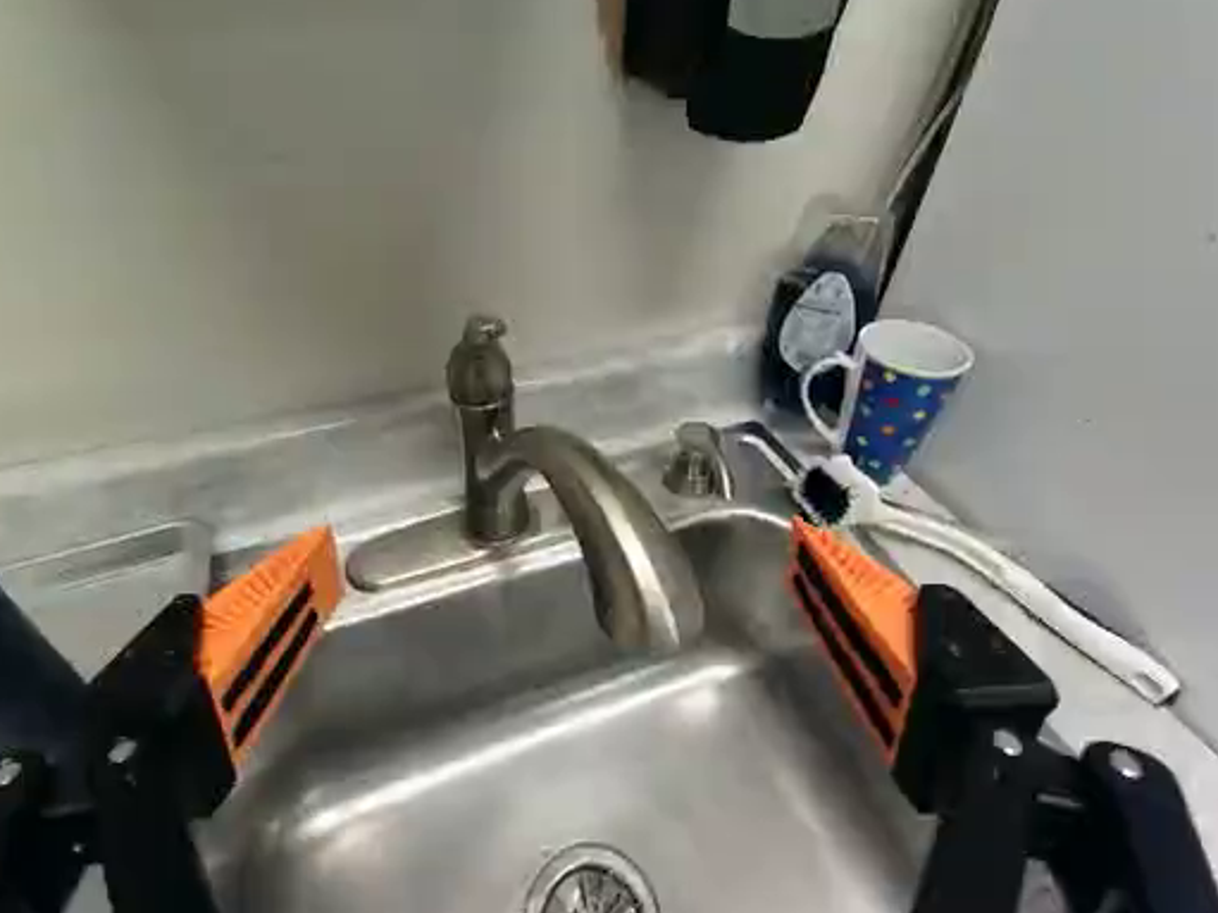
To grasp the dotted blue mug, the gripper must open about 9.7 cm.
From the white-handled brush @ (x=835, y=489) to the faucet @ (x=635, y=561) it is 31.5 cm.
In this photo, of the white-handled brush and the faucet @ (x=635, y=561), the one closer to the camera is the faucet.
